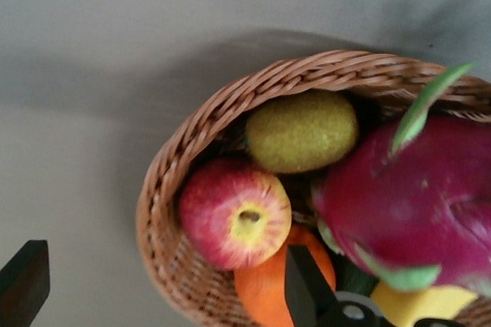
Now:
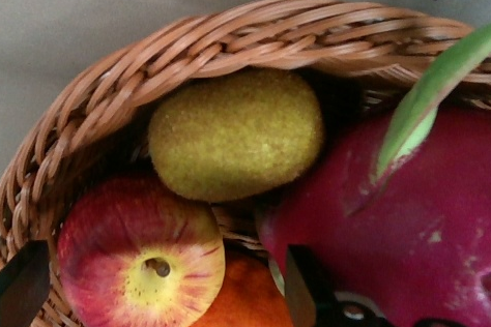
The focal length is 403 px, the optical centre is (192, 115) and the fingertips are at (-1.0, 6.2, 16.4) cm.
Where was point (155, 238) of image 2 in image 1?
[251, 196]
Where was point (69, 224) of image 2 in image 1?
[192, 187]
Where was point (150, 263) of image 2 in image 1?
[244, 214]
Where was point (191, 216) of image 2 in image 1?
[272, 183]
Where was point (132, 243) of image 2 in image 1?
[237, 199]
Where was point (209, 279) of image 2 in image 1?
[283, 226]
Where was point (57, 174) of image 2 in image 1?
[191, 154]
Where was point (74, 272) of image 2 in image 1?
[200, 217]
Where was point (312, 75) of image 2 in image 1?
[349, 95]
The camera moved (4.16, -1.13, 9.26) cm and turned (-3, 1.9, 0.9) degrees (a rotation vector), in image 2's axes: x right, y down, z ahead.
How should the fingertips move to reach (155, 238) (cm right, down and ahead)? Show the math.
Match in image 1: (251, 196)
Lens distortion: small
With the camera's turn undone = (251, 196) rotated by (3, -1.9, -0.9) degrees = (238, 173)
Parallax in x = 238 - 155 = 83 px
Pixels from centre = 238 - 192 = 46 px
Depth = (focal length · move right - pixels from centre · move ahead) / parallax = (403 · 4.16 - 46 · 9.26) / 83 = (1676.48 - 425.96) / 83 = 1250.52 / 83 = 15.1 cm
Right of the camera = (x - centre x) · depth / focal length = (155 - 192) · 15.1 / 403 = -1.4 cm
Down from the camera = (y - centre y) · depth / focal length = (238 - 115) · 15.1 / 403 = 4.6 cm
Offset = (right, down, depth) - fingertips = (-1.4, 4.6, 15.1) - (-1.0, 6.2, 16.4) = (-0.4, -1.6, -1.3) cm
Between the fingers? maybe
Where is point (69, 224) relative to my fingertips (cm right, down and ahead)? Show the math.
Match in image 1: (192, 187)
Lens distortion: small
With the camera's turn undone = (192, 187) rotated by (3, -1.9, -0.9) degrees = (180, 166)
Parallax in x = 180 - 69 = 111 px
Pixels from centre = 180 - 192 = -12 px
Depth = (focal length · move right - pixels from centre · move ahead) / parallax = (403 · 4.16 - (-12) · 9.26) / 111 = (1676.48 - (-111.12)) / 111 = 1787.6 / 111 = 16.1 cm
Right of the camera = (x - centre x) · depth / focal length = (69 - 192) · 16.1 / 403 = -4.9 cm
Down from the camera = (y - centre y) · depth / focal length = (224 - 115) · 16.1 / 403 = 4.4 cm
Offset = (right, down, depth) - fingertips = (-4.9, 4.4, 16.1) - (-1.0, 6.2, 16.4) = (-3.9, -1.8, -0.3) cm
Between the fingers? no
